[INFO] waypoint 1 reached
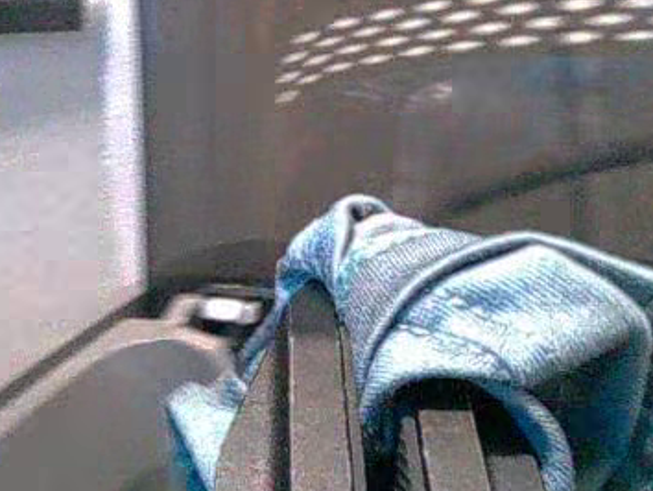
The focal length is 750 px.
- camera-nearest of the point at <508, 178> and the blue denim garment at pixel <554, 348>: the blue denim garment at pixel <554, 348>
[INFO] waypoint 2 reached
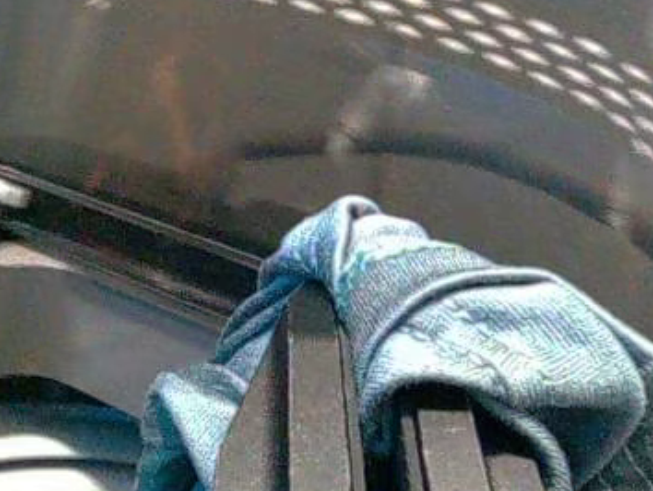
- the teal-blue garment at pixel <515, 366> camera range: 77 millimeters
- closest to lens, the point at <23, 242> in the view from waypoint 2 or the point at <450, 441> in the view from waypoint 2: the point at <450, 441> in the view from waypoint 2
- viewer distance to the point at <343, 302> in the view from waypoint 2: 88 millimeters
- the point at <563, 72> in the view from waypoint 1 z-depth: 318 millimeters
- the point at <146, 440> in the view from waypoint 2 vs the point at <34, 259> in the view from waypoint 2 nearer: the point at <146, 440> in the view from waypoint 2
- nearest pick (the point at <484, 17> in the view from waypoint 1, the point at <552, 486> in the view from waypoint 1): the point at <552, 486> in the view from waypoint 1
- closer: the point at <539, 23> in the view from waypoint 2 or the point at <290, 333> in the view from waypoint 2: the point at <290, 333> in the view from waypoint 2
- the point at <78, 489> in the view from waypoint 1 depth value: 352 millimeters
